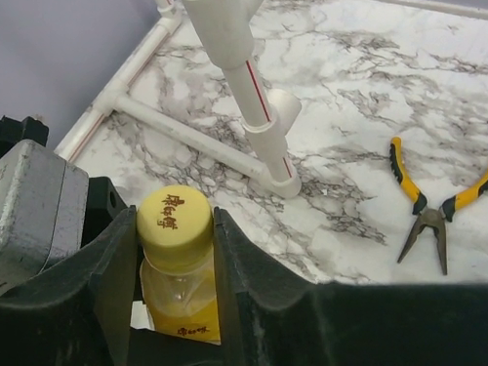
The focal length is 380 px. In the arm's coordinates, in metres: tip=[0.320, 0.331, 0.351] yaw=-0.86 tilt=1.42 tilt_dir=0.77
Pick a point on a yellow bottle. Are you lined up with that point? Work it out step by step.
Yellow bottle: pixel (174, 221)
Spot straight below the gripper: (178, 219)
Offset right in the picture ≈ 0.003 m
Offset up in the picture ≈ -0.005 m
Picture right, in the arm's axes = (cos(yaw), sin(yaw)) = (cos(-0.86), sin(-0.86)) = (0.652, -0.758)
Picture up, in the arm's axes = (-sin(yaw), cos(yaw)) = (0.758, 0.652)
Move = offset right · picture right + offset up · picture up = 0.003 · (0.652, -0.758) + (-0.005) · (0.758, 0.652) = (-0.002, -0.006) m
Target = tip + move = (0.320, 0.331) + (-0.002, -0.006) = (0.318, 0.325) m
Distance to move = √((-0.002)² + (-0.006)²) = 0.006 m
Lined up (within 0.02 m)? 0.006 < 0.02, so yes
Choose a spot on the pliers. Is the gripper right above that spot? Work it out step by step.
Pliers: pixel (429, 218)
Spot straight below the gripper: (178, 219)
Offset right in the picture ≈ 0.146 m
Offset up in the picture ≈ 0.102 m
Picture right, in the arm's axes = (cos(yaw), sin(yaw)) = (cos(-0.86), sin(-0.86)) = (0.652, -0.758)
Picture up, in the arm's axes = (-sin(yaw), cos(yaw)) = (0.758, 0.652)
Move = offset right · picture right + offset up · picture up = 0.146 · (0.652, -0.758) + 0.102 · (0.758, 0.652) = (0.173, -0.044) m
Target = tip + move = (0.320, 0.331) + (0.173, -0.044) = (0.493, 0.287) m
Distance to move = √(0.173² + (-0.044)²) = 0.179 m
Lined up (within 0.02 m)? 0.179 ≥ 0.02, so no
